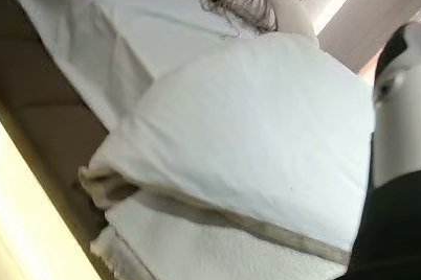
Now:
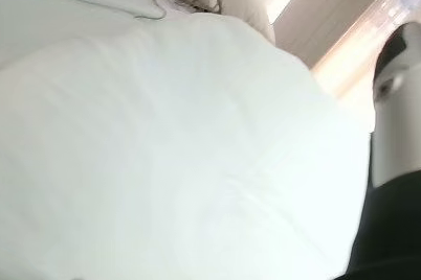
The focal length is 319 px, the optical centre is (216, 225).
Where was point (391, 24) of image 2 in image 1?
out of view
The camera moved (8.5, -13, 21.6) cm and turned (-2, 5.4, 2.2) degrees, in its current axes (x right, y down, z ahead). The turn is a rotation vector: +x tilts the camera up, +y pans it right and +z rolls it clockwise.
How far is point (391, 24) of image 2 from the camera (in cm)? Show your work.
Match in image 1: out of view, so can't triangulate
Depth by eye ≈ 232.8 cm
